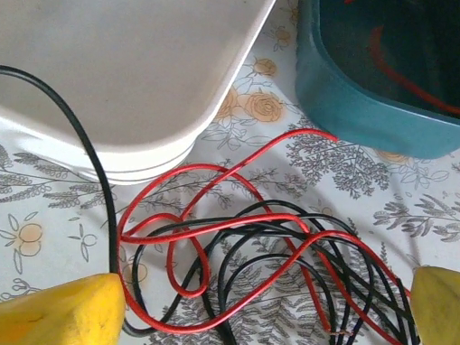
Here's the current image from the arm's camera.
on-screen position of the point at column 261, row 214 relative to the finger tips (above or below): Above.
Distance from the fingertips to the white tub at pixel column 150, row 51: 0.214 m.
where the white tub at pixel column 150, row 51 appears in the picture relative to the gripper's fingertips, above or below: Above.
